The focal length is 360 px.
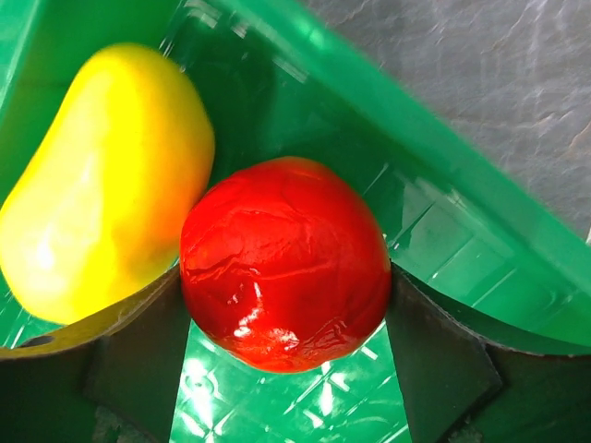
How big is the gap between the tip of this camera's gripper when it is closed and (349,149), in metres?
0.060

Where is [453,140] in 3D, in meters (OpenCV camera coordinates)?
(0.043, -0.022, 0.096)

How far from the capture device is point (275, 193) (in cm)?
10.5

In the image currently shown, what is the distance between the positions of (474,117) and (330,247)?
0.310ft

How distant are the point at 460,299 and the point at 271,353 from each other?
11.5 centimetres

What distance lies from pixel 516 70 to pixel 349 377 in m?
0.167

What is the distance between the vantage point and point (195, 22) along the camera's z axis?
0.482 ft

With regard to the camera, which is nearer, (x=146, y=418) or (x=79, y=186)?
(x=146, y=418)

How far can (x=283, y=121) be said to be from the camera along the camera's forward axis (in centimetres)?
15.8

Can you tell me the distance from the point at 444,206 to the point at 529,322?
75 millimetres

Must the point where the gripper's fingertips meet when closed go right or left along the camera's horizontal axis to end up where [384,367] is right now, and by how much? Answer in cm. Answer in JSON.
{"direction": "right", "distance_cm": 3.1}

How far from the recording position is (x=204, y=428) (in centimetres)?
22.4

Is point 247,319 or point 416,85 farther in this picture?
point 416,85

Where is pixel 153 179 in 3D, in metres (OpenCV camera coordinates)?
(-0.045, -0.014, 0.115)

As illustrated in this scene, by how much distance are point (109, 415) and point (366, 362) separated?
0.509 feet

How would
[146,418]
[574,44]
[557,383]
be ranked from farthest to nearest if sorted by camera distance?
[574,44] > [146,418] > [557,383]

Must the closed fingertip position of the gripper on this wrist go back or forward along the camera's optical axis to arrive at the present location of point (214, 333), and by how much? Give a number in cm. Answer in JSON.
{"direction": "back", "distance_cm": 4.2}

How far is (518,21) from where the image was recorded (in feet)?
0.443

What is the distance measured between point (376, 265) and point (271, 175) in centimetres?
4.2

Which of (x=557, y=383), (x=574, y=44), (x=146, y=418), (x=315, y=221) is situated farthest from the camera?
(x=574, y=44)

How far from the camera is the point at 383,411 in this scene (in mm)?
204

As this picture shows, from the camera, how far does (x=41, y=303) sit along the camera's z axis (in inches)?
4.96

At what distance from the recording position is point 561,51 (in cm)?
13.7

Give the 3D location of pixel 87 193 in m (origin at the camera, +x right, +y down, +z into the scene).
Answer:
(-0.064, -0.009, 0.111)

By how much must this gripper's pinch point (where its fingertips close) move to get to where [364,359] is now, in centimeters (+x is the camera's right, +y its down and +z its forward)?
(4.0, 5.3, 4.5)

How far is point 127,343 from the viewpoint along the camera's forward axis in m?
0.073

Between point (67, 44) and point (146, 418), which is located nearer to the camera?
point (146, 418)
